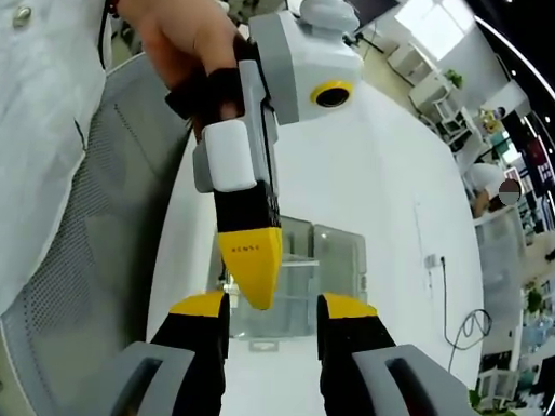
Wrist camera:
Question: how far is the surface at <306, 8> from the box @ <333, 264> in real life
Answer in mm.
Answer: 325 millimetres

Question: How far back from the lens is the box @ <333, 264>? Answer in mm.
Answer: 339 millimetres

Question: Is the surface at <181, 196> more remote from the camera than the surface at <402, 297>? True or false?
Answer: false

Question: depth from camera for the surface at <219, 126>
Answer in mm.
Answer: 94 millimetres

Question: Judging from the image, how far is the surface at <181, 196> from the surface at <227, 110>? Answer in mm.
Answer: 231 millimetres

